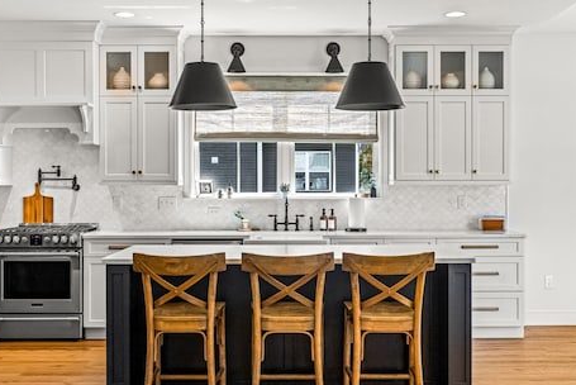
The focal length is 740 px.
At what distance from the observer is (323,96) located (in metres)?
6.74

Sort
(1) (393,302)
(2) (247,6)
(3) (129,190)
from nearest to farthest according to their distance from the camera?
(1) (393,302)
(2) (247,6)
(3) (129,190)

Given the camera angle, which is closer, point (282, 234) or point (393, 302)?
point (393, 302)

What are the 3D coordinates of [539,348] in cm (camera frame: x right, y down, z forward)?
(197, 122, 576)

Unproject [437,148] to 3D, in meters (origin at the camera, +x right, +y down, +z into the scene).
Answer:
(1.31, -0.38, 6.43)

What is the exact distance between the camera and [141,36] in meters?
6.31

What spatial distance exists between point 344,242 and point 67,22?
293cm

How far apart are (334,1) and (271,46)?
137cm

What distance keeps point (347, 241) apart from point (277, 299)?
2.38 metres

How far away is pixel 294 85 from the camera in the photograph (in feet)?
21.9

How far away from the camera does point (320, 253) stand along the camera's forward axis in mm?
3945

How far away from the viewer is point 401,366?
4.43 metres

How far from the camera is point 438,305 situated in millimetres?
4369

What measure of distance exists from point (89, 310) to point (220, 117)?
2.05m

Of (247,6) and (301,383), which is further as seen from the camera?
(247,6)

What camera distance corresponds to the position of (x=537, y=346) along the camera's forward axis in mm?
5846

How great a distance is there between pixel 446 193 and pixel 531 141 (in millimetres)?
909

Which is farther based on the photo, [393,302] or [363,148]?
[363,148]

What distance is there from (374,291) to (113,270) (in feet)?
5.07

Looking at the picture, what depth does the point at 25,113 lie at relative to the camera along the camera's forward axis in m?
6.28

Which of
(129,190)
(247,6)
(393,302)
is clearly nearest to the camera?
(393,302)

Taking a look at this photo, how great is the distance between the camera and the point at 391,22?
6098 millimetres

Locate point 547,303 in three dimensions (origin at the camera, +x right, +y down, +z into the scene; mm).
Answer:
(2377, 1014, 6745)
